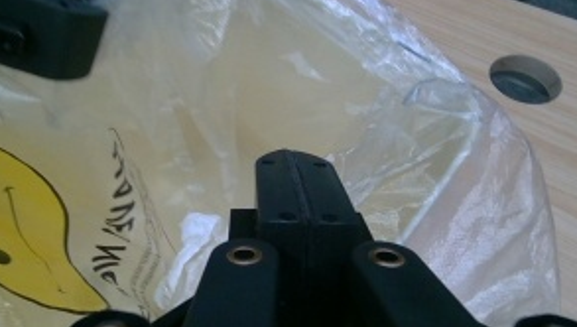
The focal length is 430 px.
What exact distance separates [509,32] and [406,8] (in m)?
0.08

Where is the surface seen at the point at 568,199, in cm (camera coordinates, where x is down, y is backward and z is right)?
(2.3, -28.0, 17.3)

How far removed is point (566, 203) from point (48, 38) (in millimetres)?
295

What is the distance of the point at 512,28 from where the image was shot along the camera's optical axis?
1.190ft

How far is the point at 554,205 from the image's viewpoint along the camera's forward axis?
10.91 inches

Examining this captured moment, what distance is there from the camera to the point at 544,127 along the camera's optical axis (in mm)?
310

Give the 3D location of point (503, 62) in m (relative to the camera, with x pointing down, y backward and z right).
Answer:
(-0.079, -0.346, 0.166)

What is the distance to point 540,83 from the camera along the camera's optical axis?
332 millimetres

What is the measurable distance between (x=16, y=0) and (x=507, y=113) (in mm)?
307

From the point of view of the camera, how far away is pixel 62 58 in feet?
0.38

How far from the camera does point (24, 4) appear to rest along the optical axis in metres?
0.11

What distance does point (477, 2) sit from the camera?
380 millimetres

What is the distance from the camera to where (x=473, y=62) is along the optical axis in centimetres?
34.2

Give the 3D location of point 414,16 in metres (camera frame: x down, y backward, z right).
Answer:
(-0.125, -0.372, 0.106)

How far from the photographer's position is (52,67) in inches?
4.65
